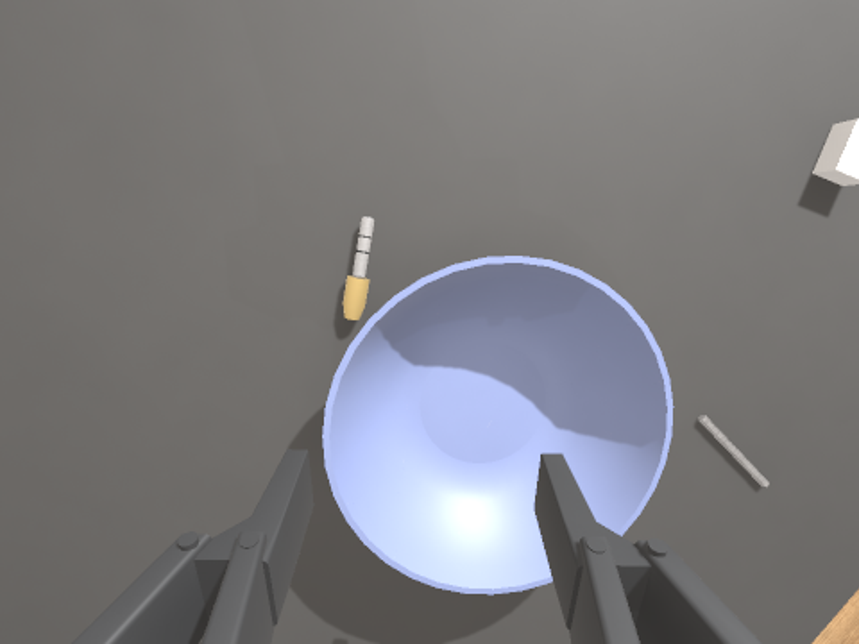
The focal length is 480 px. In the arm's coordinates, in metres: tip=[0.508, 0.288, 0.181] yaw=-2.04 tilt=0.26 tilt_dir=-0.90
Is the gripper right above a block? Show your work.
Block: pixel (850, 152)
Where the gripper would land: (405, 389)
Error right in the picture ≈ 0.227 m
Error up in the picture ≈ 0.126 m
Picture right, in the arm's axes = (cos(yaw), sin(yaw)) = (cos(-2.04), sin(-2.04)) = (-0.452, -0.892)
Picture up, in the arm's axes = (-sin(yaw), cos(yaw)) = (0.892, -0.452)
Move = error right × picture right + error up × picture up = 0.227 × (-0.452, -0.892) + 0.126 × (0.892, -0.452) = (0.010, -0.259) m
Target = tip + move = (0.508, 0.288) + (0.010, -0.259) = (0.518, 0.029) m
Length of the move = √(0.010² + (-0.259)²) = 0.259 m
Lined up (within 0.02 m)? 0.259 ≥ 0.02, so no
